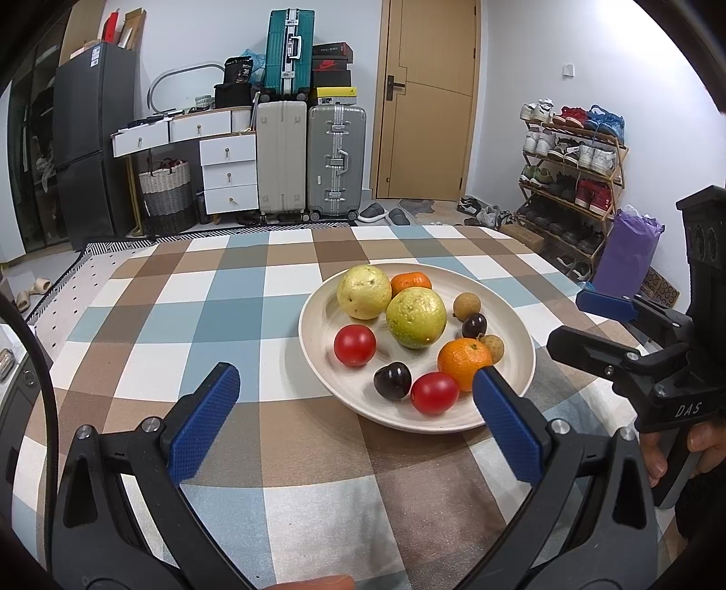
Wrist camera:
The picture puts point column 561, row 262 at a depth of 148.7 cm.
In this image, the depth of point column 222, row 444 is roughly 16.2 cm.
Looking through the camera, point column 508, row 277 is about 40.5 cm away.
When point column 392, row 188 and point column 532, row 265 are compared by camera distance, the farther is point column 392, row 188.
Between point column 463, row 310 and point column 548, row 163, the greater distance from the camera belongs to point column 548, row 163.
